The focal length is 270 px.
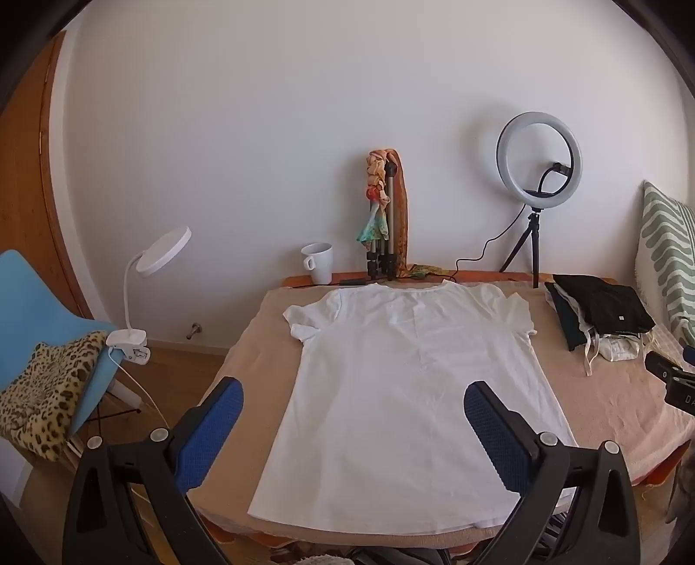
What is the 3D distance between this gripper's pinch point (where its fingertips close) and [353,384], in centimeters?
27.8

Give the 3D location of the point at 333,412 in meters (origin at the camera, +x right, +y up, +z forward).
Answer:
(-0.024, -0.157, 0.353)

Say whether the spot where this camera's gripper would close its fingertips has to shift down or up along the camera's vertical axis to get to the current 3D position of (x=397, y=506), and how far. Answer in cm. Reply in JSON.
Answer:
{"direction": "down", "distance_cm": 19.1}

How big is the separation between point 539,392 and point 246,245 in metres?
0.812

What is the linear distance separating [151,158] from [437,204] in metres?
0.925

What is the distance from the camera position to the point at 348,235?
0.712 metres

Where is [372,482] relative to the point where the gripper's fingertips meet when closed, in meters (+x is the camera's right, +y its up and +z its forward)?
(0.025, -0.175, 0.127)

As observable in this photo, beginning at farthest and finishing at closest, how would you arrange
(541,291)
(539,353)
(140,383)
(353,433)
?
(140,383) > (541,291) > (539,353) > (353,433)

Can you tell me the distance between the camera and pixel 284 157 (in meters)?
0.613

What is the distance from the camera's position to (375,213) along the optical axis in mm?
602

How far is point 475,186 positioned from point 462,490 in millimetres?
660

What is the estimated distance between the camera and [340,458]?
28.9cm

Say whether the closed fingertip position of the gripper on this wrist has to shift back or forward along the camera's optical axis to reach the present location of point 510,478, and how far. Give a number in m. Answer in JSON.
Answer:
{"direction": "back", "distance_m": 0.071}

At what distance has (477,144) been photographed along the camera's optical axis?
21.10 inches

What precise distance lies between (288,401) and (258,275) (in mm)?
530

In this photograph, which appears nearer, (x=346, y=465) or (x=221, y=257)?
(x=346, y=465)

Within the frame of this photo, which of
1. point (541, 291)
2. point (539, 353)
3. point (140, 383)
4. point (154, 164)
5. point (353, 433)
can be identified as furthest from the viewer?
point (140, 383)

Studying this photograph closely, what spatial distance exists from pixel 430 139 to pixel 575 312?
1.709 ft

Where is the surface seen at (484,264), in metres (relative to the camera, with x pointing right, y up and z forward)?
(0.390, 0.105, 0.705)

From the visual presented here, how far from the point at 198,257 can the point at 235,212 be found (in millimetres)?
233

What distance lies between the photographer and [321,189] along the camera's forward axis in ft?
2.136

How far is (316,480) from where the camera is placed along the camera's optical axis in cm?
26.5

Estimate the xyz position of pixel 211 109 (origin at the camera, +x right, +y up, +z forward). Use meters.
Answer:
(-0.397, 0.543, 0.536)

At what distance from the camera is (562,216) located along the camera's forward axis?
1.920 ft

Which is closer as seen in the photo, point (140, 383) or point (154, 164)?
point (154, 164)

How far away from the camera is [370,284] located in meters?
0.646

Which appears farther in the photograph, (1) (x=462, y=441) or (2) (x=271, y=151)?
(2) (x=271, y=151)
